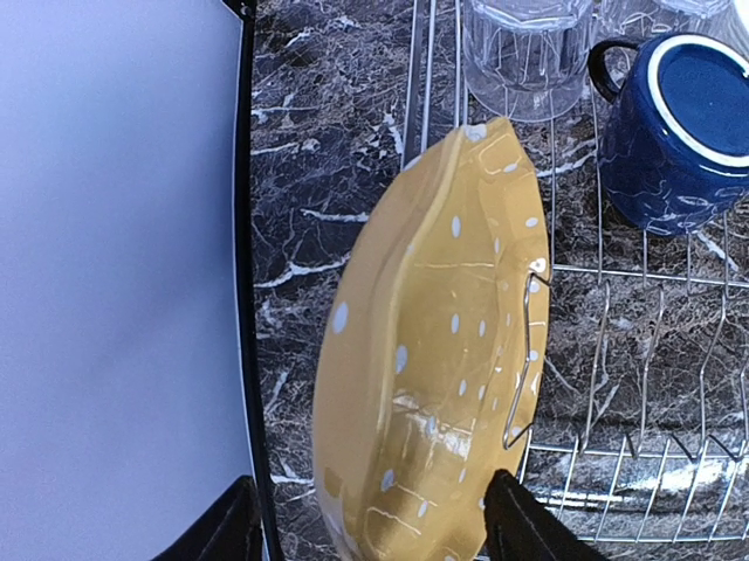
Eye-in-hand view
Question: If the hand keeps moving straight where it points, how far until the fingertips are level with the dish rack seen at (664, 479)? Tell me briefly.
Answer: It's 6.5 centimeters.

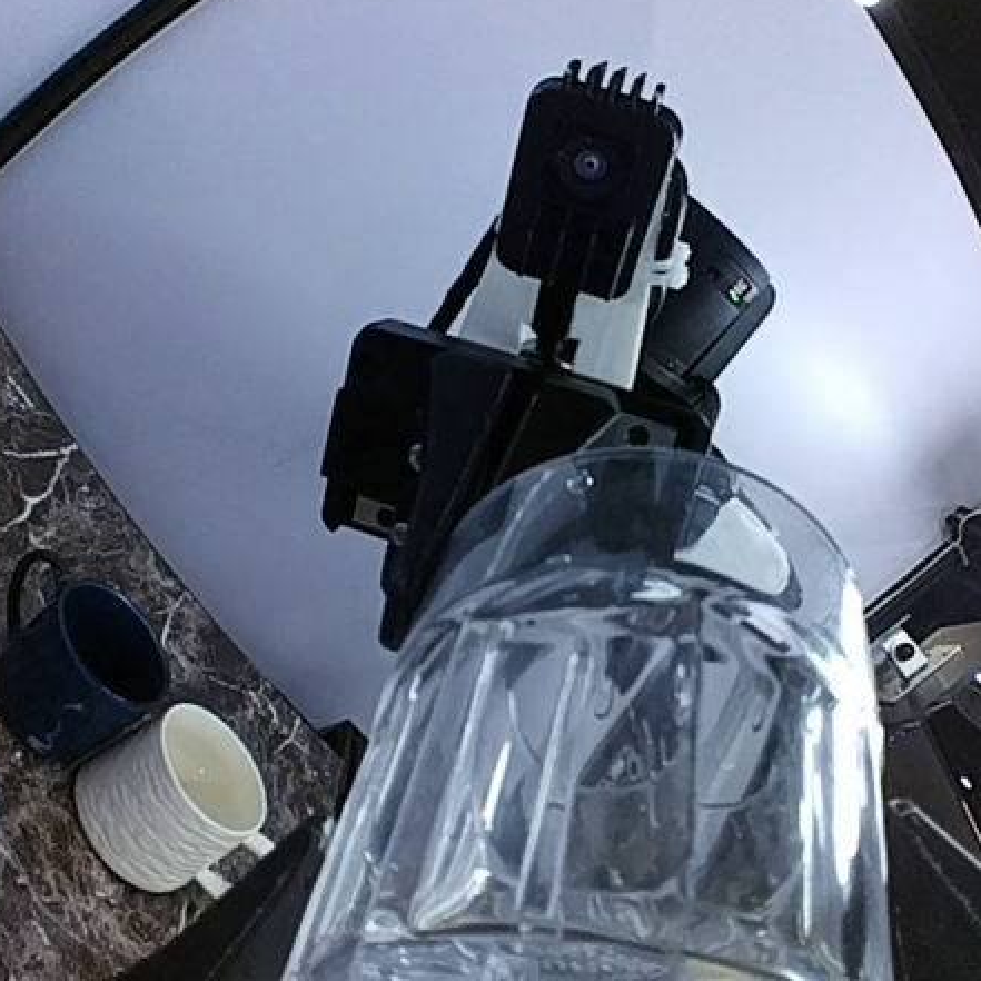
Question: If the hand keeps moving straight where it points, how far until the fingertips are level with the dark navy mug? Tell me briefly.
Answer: It's 19.2 centimeters.

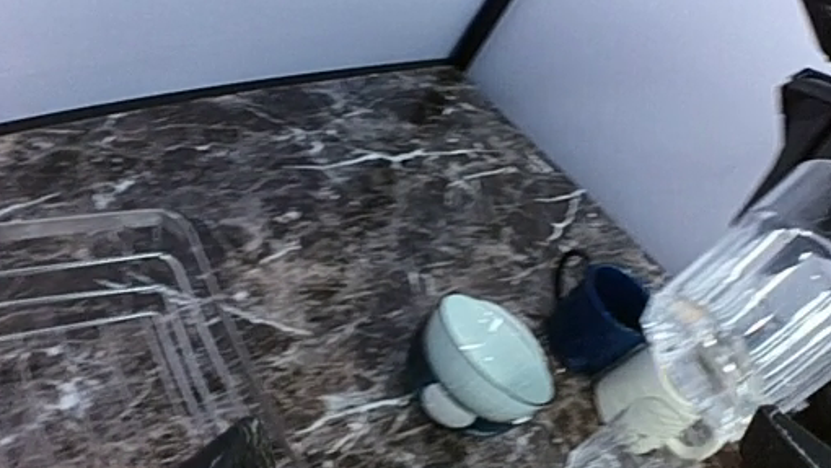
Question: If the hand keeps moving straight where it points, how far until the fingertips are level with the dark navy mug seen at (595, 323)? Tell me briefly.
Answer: It's 33.1 centimeters.

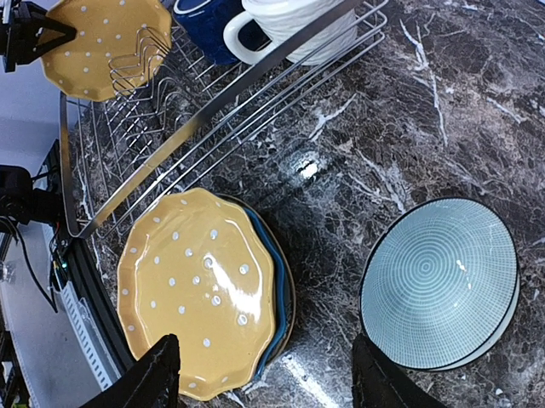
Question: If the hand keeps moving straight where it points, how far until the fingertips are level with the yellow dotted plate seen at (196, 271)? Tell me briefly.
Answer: It's 14.3 centimeters.

